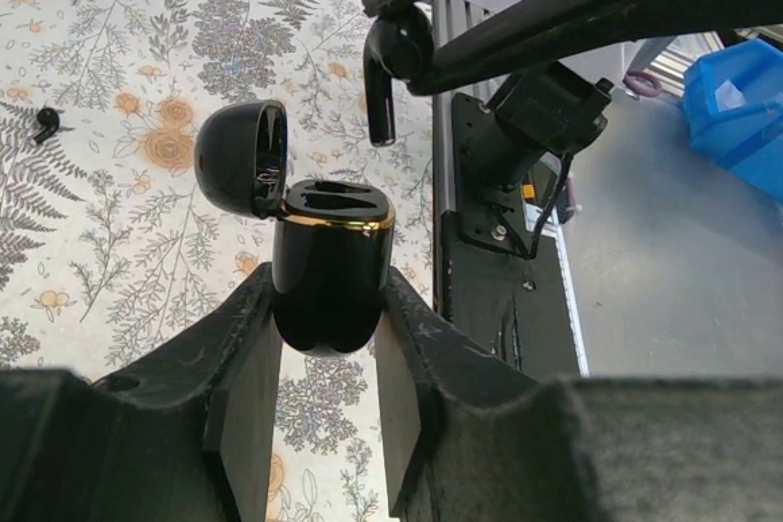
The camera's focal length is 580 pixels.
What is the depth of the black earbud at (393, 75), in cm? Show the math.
Actual size ~ 3.1 cm
Opposite edges: (380, 144), (407, 8)
Apparent size = sqrt((407 - 380)**2 + (144 - 8)**2) = 139 px
Depth = focal length * actual size / apparent size = 580 * 3.1 / 139 = 12.9 cm
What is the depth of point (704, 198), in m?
0.708
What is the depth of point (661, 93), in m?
0.829
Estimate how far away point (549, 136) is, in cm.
47.7
